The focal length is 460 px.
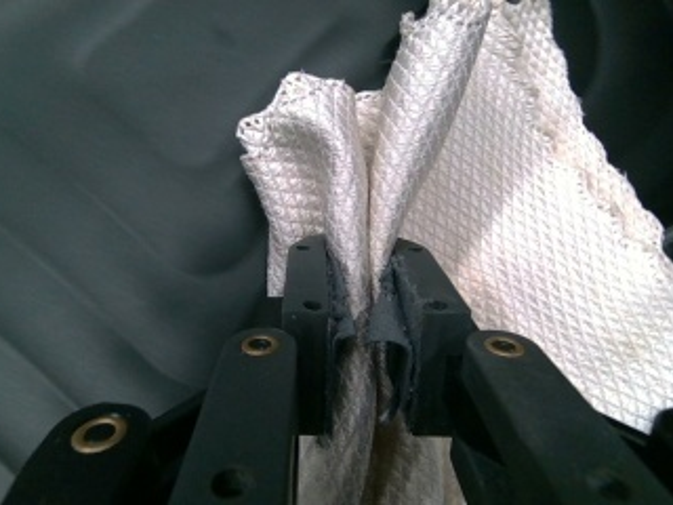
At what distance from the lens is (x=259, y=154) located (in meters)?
0.113

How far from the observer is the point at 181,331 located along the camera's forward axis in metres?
0.146

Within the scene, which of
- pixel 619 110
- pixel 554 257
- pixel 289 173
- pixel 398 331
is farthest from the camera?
pixel 619 110

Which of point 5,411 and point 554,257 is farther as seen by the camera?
point 554,257

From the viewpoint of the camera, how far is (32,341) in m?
0.136

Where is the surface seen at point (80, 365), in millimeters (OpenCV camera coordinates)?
(-80, 35, 139)

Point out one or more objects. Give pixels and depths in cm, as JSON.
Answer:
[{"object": "cloth", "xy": [457, 198], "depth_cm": 15.8}]

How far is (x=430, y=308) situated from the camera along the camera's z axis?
3.11 inches

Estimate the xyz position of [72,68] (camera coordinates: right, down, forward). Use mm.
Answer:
(-81, -57, 136)

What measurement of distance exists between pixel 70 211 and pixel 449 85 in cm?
11.7

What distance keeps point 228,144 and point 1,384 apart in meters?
0.102

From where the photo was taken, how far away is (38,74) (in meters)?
0.133

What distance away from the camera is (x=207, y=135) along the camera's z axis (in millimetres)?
146

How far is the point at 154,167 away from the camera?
0.473ft

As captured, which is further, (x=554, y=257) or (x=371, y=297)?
(x=554, y=257)

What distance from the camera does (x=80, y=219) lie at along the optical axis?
13.9cm

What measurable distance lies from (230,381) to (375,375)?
40mm
